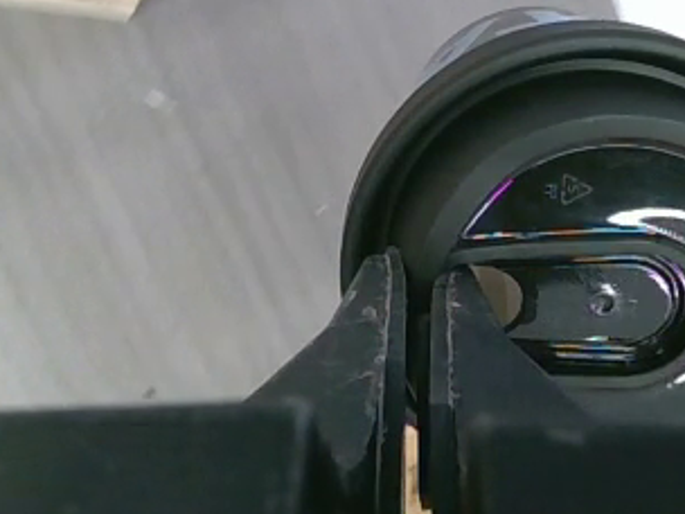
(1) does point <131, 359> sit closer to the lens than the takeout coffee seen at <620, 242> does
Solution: No.
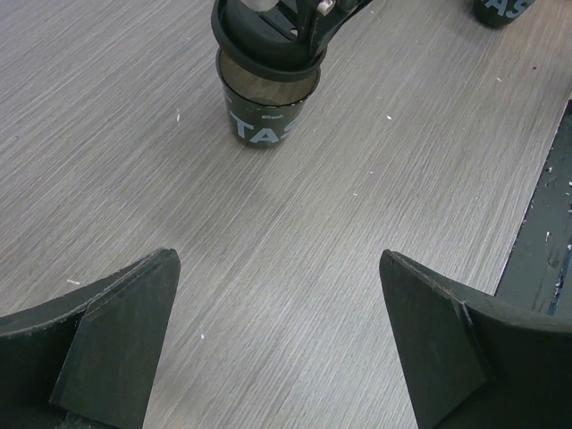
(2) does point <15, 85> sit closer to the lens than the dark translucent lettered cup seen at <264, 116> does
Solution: No.
